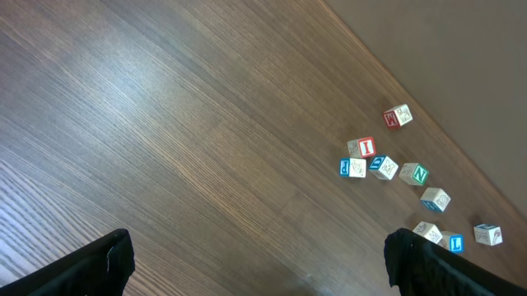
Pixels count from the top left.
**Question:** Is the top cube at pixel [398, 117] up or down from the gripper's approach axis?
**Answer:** In the gripper frame, the vertical direction toward the top cube at pixel [398, 117] is down.

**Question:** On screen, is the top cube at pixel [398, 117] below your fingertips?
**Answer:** No.

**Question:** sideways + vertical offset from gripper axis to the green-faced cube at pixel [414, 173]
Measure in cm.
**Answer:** Go 26.1 centimetres to the right and 16.9 centimetres down.

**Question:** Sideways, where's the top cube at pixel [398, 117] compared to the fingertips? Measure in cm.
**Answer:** Should be 23.1 centimetres to the right.

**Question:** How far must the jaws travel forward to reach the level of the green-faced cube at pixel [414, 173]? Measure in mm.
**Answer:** Around 325 millimetres to go.

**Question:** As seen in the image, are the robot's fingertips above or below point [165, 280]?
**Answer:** The robot's fingertips appear above point [165, 280] in the image.

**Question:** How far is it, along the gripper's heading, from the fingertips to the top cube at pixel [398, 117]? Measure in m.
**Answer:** About 0.365 metres, forward only.

